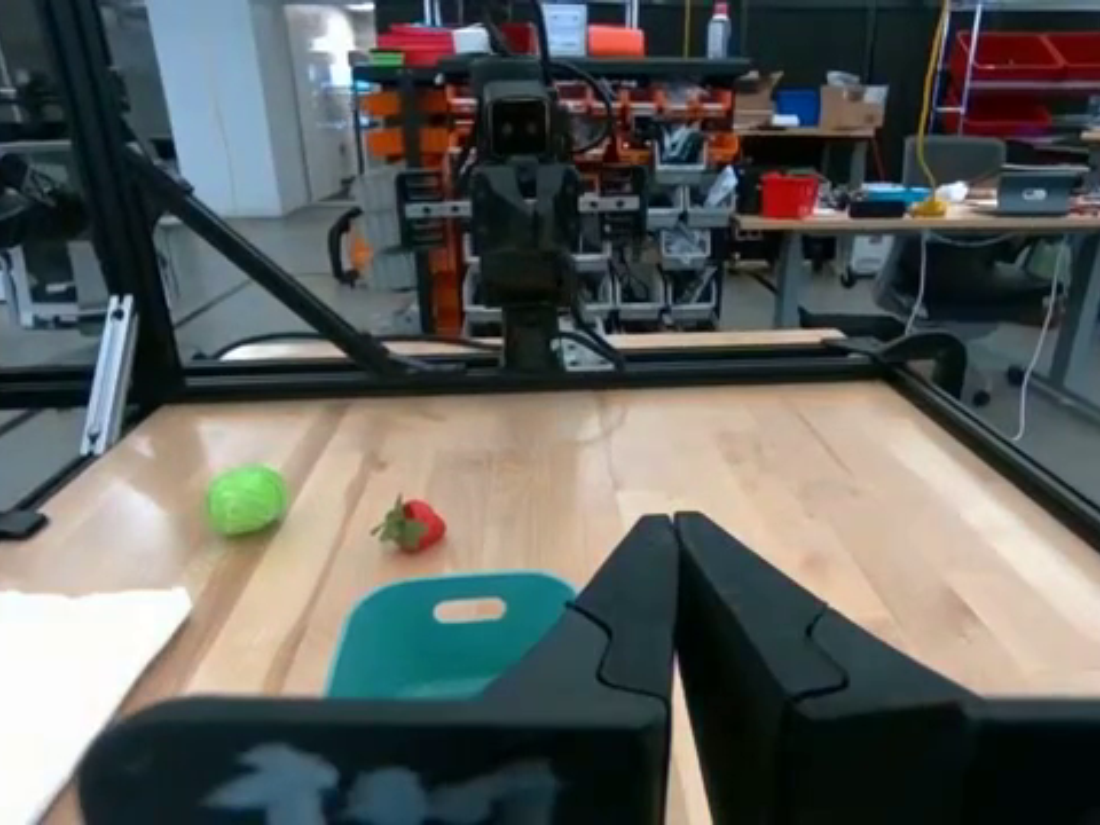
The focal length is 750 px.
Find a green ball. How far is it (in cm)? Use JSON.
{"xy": [246, 498], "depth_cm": 48.9}
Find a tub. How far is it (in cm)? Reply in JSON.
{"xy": [457, 631], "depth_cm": 36.4}
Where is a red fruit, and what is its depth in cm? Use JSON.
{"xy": [406, 525], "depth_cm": 47.5}
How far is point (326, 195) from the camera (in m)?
5.472
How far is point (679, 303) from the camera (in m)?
2.373
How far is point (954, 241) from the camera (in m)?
2.720
